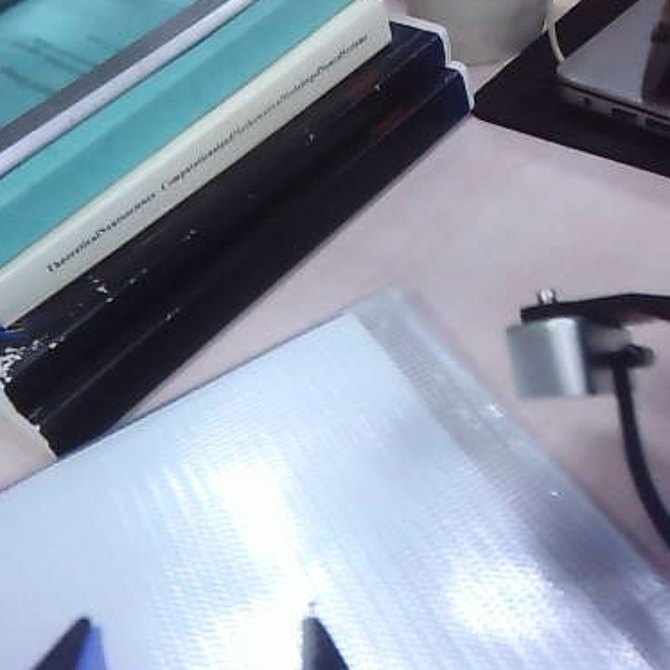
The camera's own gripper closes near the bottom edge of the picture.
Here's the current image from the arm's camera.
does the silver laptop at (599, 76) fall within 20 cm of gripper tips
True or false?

false

